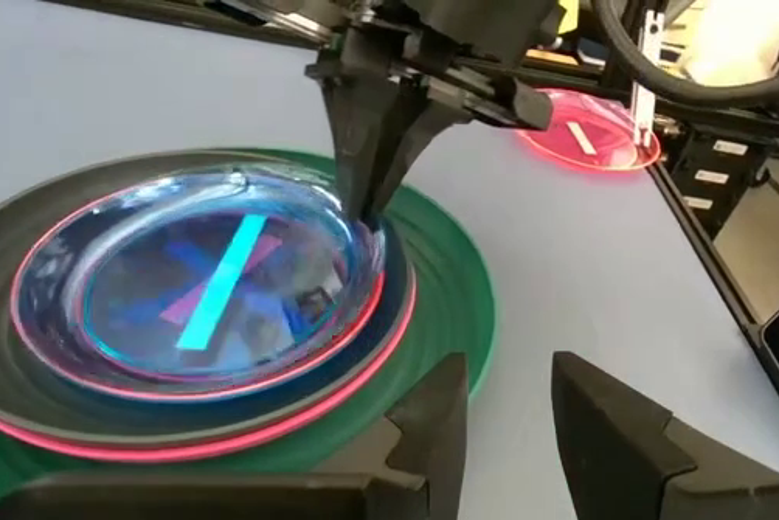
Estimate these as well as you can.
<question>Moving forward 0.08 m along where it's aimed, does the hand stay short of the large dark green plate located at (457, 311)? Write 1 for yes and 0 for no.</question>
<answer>1</answer>
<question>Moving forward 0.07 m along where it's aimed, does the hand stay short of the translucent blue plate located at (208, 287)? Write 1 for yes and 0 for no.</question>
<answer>1</answer>
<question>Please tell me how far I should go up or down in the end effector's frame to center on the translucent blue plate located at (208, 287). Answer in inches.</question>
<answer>For the arm to point straight at the translucent blue plate located at (208, 287), its up/down shift in the gripper's own frame is 1.1 in down.</answer>
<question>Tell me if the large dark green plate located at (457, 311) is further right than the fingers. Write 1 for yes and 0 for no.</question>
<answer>0</answer>
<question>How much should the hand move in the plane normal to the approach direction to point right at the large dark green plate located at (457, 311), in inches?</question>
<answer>The gripper should go 0.5 in to the left and 1.9 in down.</answer>
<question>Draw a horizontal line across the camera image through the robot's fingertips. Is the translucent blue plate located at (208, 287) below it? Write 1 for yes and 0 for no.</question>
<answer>0.</answer>
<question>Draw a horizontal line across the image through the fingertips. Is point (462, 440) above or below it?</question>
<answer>Point (462, 440) appears below the fingertips in the image.</answer>
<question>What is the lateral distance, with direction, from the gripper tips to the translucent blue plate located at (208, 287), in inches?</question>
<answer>Roughly 5.2 in to the left.</answer>
